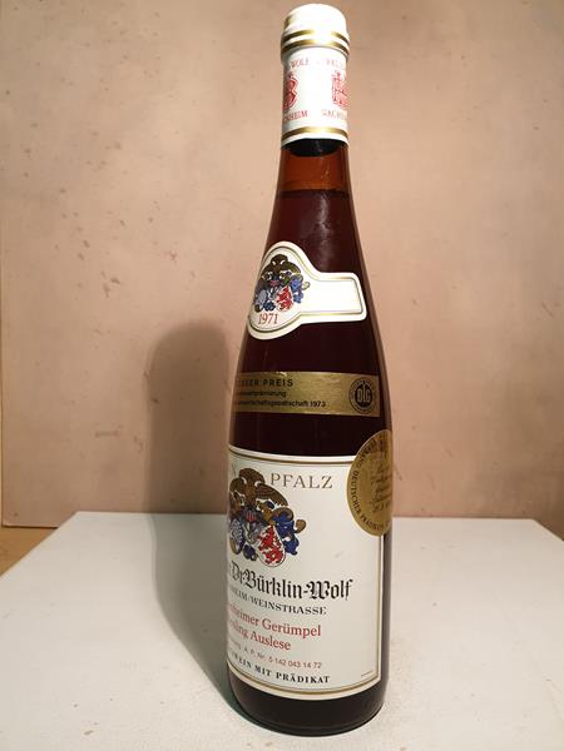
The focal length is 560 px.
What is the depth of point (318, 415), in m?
0.229
